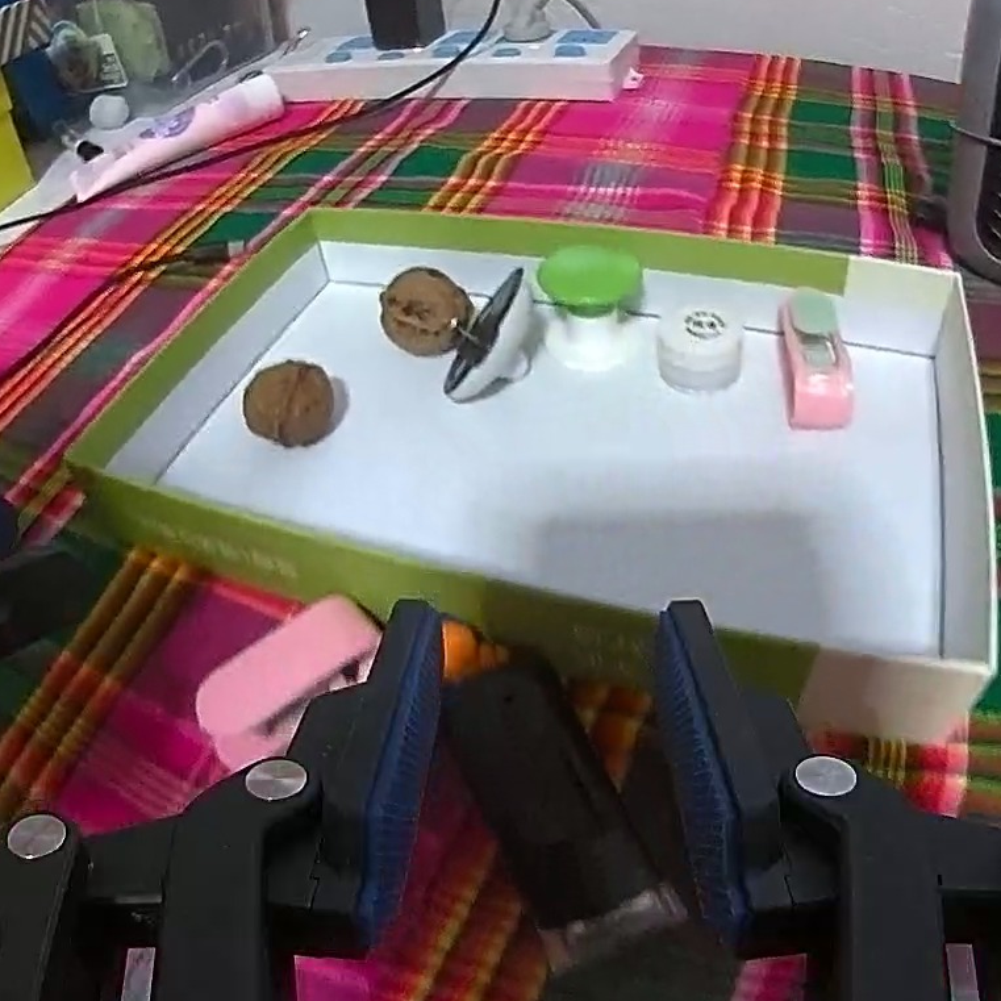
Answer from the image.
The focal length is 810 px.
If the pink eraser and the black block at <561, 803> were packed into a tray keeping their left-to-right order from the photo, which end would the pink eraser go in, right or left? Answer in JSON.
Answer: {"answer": "left"}
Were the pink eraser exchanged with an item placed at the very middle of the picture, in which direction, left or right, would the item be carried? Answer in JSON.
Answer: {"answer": "left"}
